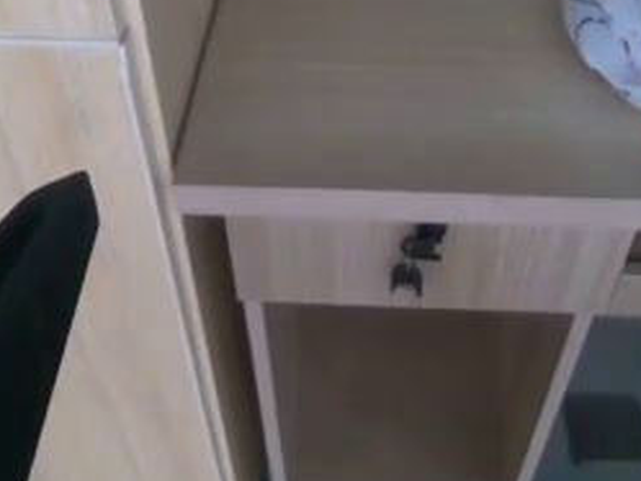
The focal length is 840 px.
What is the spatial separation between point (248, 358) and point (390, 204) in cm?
34.8

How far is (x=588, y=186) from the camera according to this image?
1.673ft

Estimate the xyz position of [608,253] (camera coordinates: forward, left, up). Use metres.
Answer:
(0.558, -0.192, -0.010)

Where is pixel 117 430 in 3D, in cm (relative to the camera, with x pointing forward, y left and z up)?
(73.8, 17.7, -16.7)

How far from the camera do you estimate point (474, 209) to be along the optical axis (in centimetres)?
51.1

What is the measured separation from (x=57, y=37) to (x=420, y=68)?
250mm

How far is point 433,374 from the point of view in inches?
39.93

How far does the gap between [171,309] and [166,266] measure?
49mm

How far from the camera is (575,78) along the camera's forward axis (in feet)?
1.881

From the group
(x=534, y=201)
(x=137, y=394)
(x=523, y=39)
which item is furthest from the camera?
(x=137, y=394)

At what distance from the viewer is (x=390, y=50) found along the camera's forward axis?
59.2 cm

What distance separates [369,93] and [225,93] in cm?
9.6

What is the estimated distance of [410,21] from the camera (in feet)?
2.010

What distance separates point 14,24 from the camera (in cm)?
43.4

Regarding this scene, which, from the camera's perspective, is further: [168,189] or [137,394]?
[137,394]

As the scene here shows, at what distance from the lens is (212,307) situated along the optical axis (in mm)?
648

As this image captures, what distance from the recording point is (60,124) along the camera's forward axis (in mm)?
482

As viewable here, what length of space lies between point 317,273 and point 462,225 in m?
0.107

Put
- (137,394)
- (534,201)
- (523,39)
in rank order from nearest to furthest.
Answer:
(534,201)
(523,39)
(137,394)

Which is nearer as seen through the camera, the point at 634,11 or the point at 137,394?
the point at 634,11

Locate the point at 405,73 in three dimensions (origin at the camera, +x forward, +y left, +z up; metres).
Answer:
(0.576, -0.058, 0.113)

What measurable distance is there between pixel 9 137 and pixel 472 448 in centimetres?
65.7

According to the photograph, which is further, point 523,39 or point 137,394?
point 137,394
